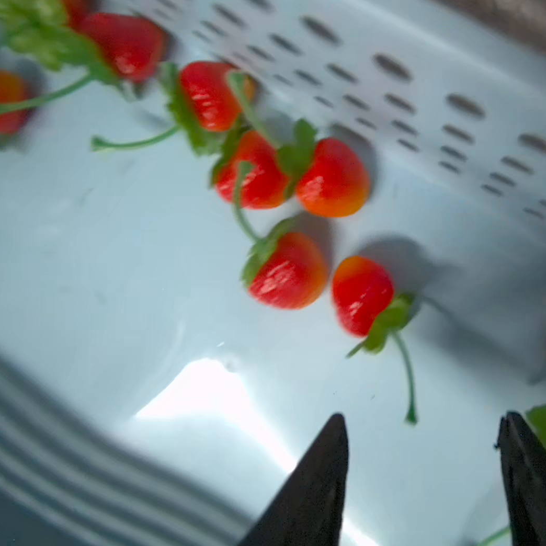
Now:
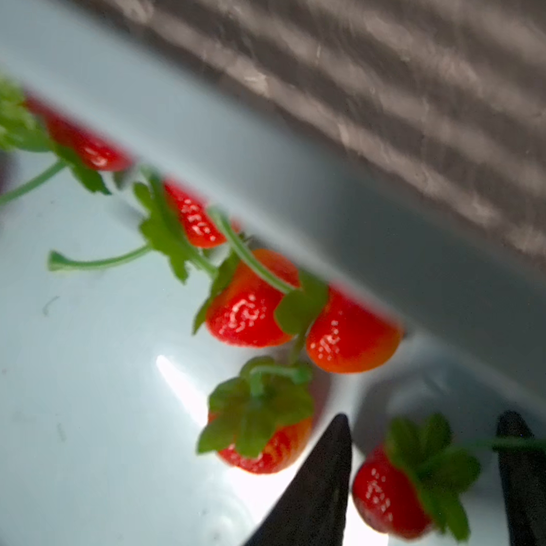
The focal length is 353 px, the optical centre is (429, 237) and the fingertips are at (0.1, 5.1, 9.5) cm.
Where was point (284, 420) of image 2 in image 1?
[289, 252]
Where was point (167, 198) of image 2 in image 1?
[184, 88]
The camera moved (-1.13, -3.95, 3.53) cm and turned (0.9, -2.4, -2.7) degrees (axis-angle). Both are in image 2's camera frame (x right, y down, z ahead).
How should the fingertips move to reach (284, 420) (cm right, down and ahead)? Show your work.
Same point in image 1: (289, 252)
Lens distortion: small
Without the rotation = (289, 252) rotated by (-0.9, 2.4, 2.7) degrees = (305, 251)
Disparity in y = 251 - 420 = -169 px
Pixels from centre = 251 - 237 = 14 px
Depth = (focal length * move down - pixels from centre * move ahead) / disparity = (353 * (-3.95) - 14 * 3.53) / (-169) = (-1394.35 - 49.42) / (-169) = -1443.77 / (-169) = 8.5 cm
Right of the camera: about -3.5 cm
Down from the camera: about 4.1 cm
Offset = (right, down, depth) - fingertips = (-3.5, 4.1, 8.5) - (0.1, 5.1, 9.5) = (-3.6, -1.0, -1.0) cm
Between the fingers? maybe
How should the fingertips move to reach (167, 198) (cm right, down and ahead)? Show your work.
Same point in image 1: (184, 88)
Lens distortion: small, but non-square pixels can throw off triangulation
Depth: about 8.8 cm
Right of the camera = (x - centre x) * depth / focal length = (167 - 429) * 8.8 / 353 = -6.5 cm
Down from the camera = (y - centre y) * depth / focal length = (198 - 237) * 8.8 / 353 = -1.0 cm
Offset = (right, down, depth) - fingertips = (-6.5, -1.0, 8.8) - (0.1, 5.1, 9.5) = (-6.6, -6.1, -0.7) cm
Between the fingers? no
